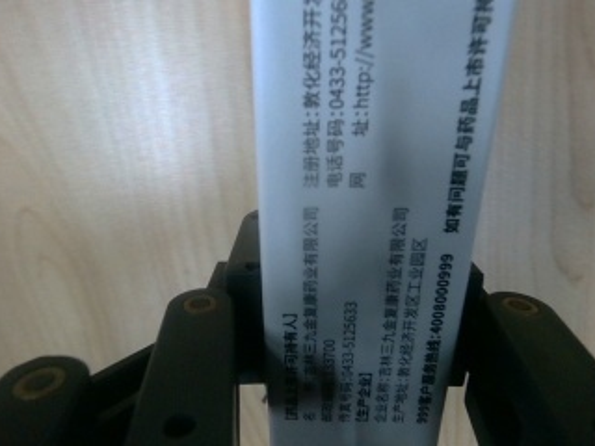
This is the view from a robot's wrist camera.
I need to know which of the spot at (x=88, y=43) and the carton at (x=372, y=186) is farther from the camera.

The spot at (x=88, y=43).

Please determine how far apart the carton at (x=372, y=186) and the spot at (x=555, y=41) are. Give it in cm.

12.2 cm.

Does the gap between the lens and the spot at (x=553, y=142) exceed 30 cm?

No.

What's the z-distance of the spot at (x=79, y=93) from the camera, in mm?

146 mm.

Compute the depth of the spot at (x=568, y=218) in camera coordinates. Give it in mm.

163 mm.

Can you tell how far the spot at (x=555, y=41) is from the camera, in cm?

13.8 cm.

